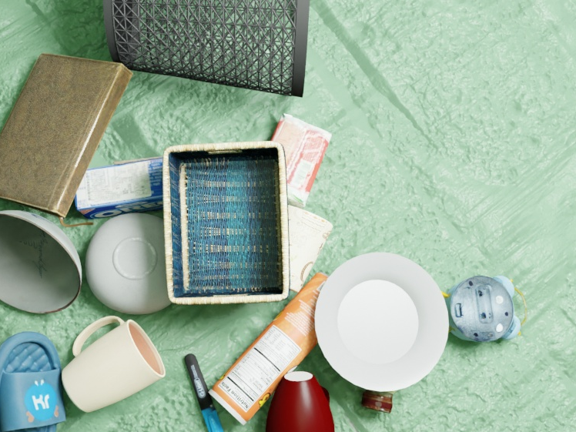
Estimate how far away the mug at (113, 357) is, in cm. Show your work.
Edge pixels: (64, 388), (151, 340)
Actual size parallel to the image plane ≈ 12.4 cm
Size in pixels = √((151 − 64)² + (388 − 340)²) = 99 px
Focal length ≈ 710 px
Depth = focal length × actual size ÷ size in pixels = 710 × 12.4 ÷ 99 = 88.9 cm
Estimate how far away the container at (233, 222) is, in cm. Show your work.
Edge pixels: (226, 142), (226, 303)
Actual size parallel to the image plane ≈ 19.4 cm
Size in pixels = 303 − 142 = 161 px
Depth = focal length × actual size ÷ size in pixels = 710 × 19.4 ÷ 161 = 85.6 cm
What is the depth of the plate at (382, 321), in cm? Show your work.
Edge pixels: (381, 252), (381, 391)
Actual size parallel to the image plane ≈ 17.6 cm
Size in pixels = 391 − 252 = 139 px
Depth = focal length × actual size ÷ size in pixels = 710 × 17.6 ÷ 139 = 89.9 cm
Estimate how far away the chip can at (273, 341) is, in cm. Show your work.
Edge pixels: (326, 276), (215, 400)
Actual size parallel to the image plane ≈ 21.4 cm
Size in pixels = √((326 − 215)² + (400 − 276)²) = 166 px
Depth = focal length × actual size ÷ size in pixels = 710 × 21.4 ÷ 166 = 91.5 cm
